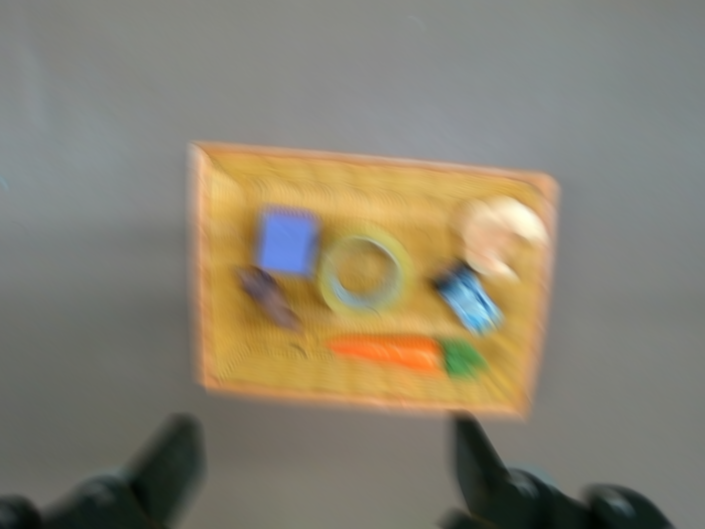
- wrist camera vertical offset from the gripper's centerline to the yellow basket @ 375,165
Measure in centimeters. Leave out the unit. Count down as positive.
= -13.1
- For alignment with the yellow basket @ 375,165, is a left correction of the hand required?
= No
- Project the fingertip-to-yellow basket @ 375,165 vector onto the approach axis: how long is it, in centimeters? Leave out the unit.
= 30.2
